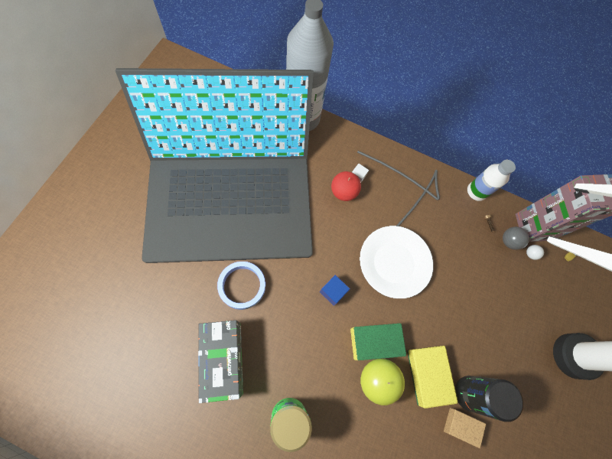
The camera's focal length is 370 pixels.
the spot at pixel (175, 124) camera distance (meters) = 0.760
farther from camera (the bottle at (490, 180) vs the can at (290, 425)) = bottle
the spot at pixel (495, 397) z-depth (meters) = 0.620
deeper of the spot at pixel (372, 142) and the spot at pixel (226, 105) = spot at pixel (372, 142)
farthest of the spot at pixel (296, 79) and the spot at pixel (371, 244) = spot at pixel (371, 244)
